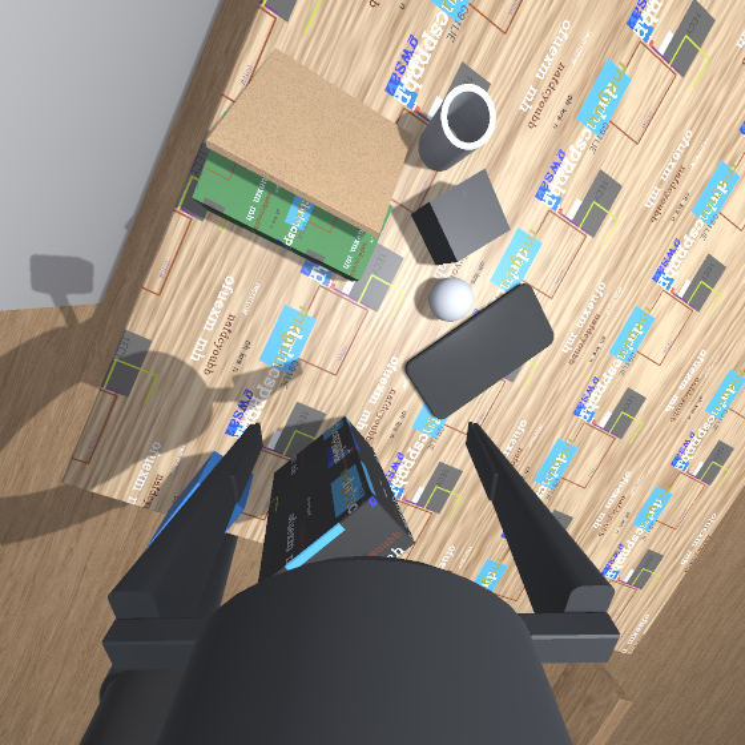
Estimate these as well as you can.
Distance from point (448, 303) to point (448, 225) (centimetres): 6.2
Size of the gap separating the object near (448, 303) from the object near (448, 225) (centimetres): 1.2
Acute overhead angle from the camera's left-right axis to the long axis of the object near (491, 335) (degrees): 33
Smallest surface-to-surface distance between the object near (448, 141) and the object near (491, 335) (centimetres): 12.3
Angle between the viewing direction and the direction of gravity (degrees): 17
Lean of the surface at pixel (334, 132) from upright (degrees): 55
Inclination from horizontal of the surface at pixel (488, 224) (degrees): 0
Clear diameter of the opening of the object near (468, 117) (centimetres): 3.2
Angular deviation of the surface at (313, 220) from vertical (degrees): 90
